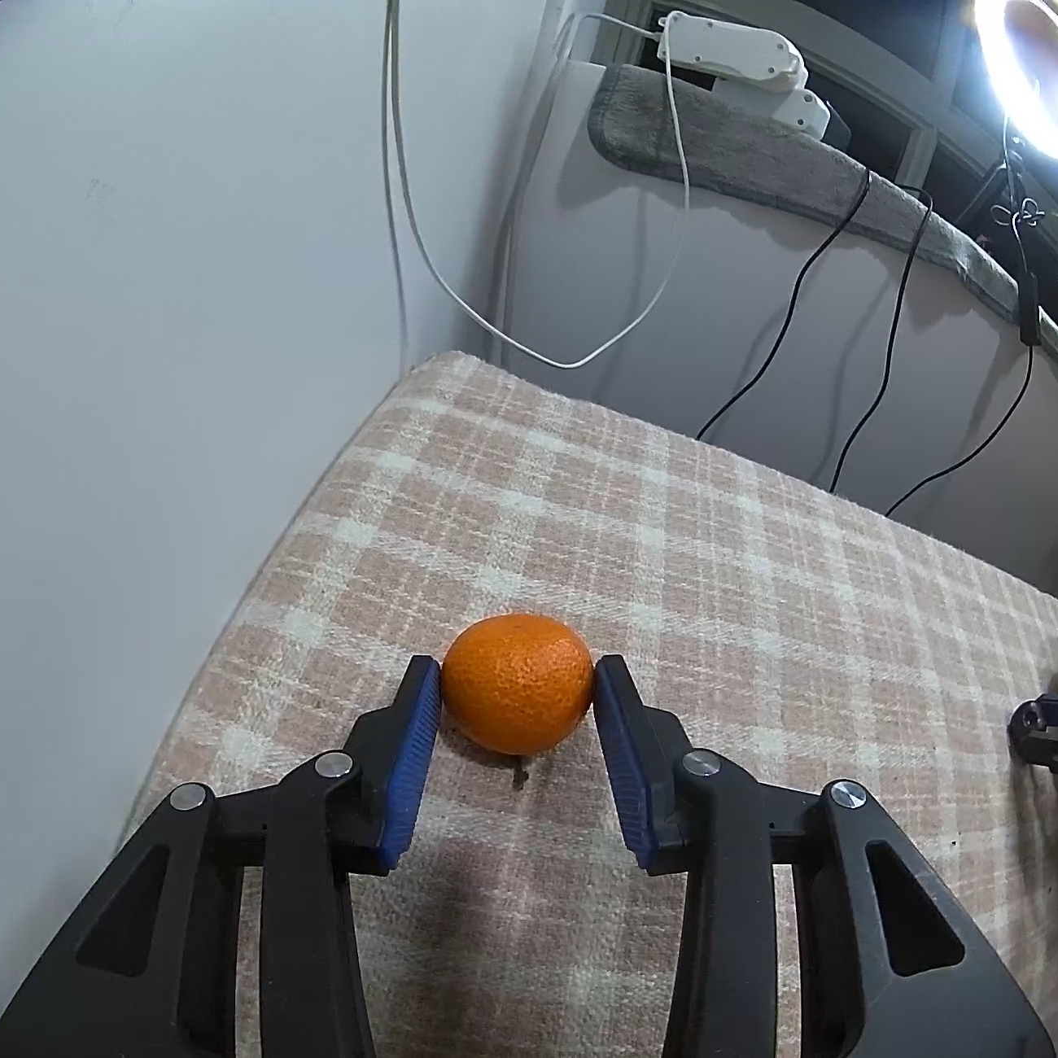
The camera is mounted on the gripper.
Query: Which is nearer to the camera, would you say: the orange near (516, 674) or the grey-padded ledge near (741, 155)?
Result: orange
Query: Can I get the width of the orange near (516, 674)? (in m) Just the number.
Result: 0.036
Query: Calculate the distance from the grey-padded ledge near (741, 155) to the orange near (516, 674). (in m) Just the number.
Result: 0.372
